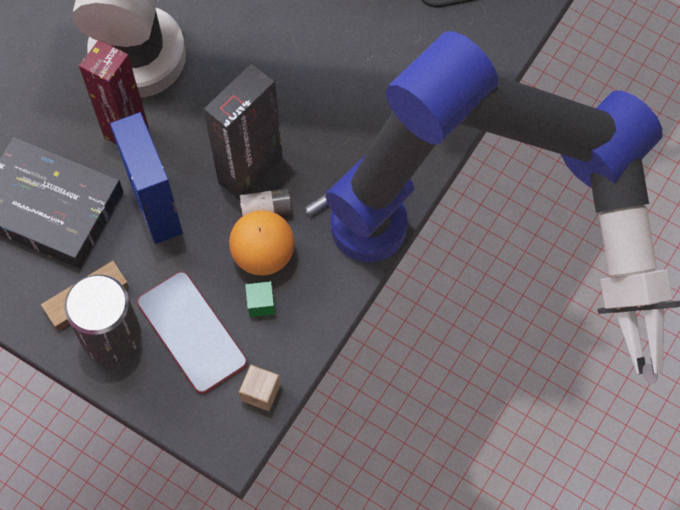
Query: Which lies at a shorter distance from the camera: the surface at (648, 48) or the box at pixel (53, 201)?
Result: The box at pixel (53, 201), I think.
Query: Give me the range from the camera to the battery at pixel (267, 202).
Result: Approximately 1.73 metres.
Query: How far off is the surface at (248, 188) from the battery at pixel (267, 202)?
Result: Close to 0.05 metres.
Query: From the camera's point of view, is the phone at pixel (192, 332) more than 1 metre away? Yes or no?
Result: yes
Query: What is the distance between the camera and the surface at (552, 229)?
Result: It's roughly 2.59 metres from the lens.
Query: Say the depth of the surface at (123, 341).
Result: The surface at (123, 341) sits about 1.63 metres away.
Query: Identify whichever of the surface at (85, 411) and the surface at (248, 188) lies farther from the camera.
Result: It would be the surface at (85, 411).
